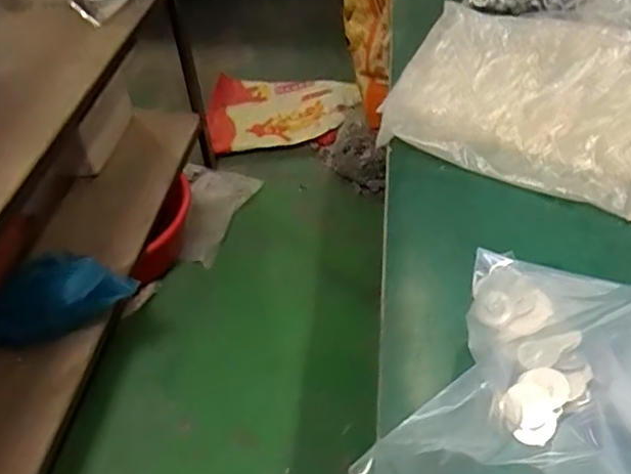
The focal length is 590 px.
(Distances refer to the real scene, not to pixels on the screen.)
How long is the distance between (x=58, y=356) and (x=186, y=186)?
64.1cm

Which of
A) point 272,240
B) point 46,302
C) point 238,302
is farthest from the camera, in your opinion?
point 272,240

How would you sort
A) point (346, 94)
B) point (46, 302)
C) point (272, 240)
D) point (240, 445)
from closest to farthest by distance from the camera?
point (46, 302) < point (240, 445) < point (272, 240) < point (346, 94)

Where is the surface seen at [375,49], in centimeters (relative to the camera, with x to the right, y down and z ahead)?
(14.8, -45.4, 146.8)

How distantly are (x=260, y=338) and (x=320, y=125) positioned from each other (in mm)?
737

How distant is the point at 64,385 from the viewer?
1.090m

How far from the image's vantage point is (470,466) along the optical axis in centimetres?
41.2

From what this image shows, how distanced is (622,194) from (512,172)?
0.386ft

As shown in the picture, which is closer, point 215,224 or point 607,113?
point 607,113

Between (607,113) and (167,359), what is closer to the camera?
(607,113)

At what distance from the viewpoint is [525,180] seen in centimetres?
66.0

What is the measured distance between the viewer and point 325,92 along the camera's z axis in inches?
72.53

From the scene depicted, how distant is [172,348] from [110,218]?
31.7 cm

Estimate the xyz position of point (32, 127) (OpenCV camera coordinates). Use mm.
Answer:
(-553, -212, 1195)

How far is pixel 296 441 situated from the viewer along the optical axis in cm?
119.3

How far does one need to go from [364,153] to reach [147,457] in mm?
936

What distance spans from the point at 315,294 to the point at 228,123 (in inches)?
31.22

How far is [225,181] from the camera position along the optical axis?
174.3cm

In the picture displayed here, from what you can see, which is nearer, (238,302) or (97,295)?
(97,295)

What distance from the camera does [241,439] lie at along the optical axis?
1204mm

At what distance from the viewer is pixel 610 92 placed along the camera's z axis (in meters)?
0.682

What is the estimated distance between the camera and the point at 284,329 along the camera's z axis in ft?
4.445

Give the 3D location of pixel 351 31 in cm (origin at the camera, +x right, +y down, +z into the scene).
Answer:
(9.2, -51.7, 152.7)
